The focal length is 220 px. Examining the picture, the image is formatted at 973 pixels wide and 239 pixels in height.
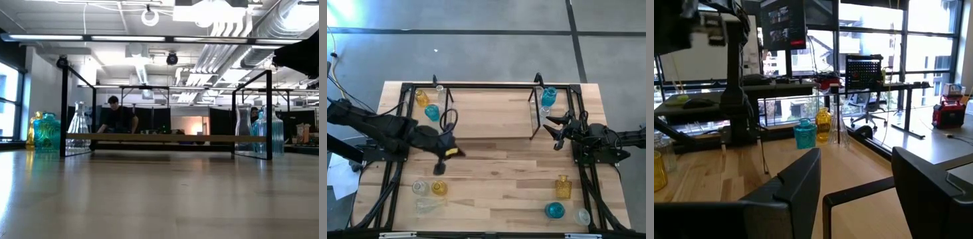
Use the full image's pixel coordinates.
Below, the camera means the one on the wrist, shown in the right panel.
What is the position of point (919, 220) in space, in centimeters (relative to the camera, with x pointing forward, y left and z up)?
(7.4, -3.9, -3.7)

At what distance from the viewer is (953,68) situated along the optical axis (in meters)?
4.309

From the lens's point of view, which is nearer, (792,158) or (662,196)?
(662,196)

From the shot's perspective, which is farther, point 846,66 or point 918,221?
point 846,66

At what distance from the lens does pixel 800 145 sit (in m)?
0.657

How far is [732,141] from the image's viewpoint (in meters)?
0.736

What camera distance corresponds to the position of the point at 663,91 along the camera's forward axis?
3144mm

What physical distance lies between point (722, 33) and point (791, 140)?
16.75 inches

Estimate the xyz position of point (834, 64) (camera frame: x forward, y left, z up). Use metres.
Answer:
(3.586, -0.358, 0.927)

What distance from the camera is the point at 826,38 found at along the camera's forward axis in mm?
3486

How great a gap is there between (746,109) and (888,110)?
318.9 cm

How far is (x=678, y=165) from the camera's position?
0.613 meters

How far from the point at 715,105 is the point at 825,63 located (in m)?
2.714

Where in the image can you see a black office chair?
(868, 105)

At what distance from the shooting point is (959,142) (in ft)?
9.464

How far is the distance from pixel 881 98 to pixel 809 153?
3.670 m

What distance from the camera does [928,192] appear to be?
0.220ft

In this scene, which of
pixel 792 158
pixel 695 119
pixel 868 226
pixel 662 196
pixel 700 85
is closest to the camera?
pixel 868 226
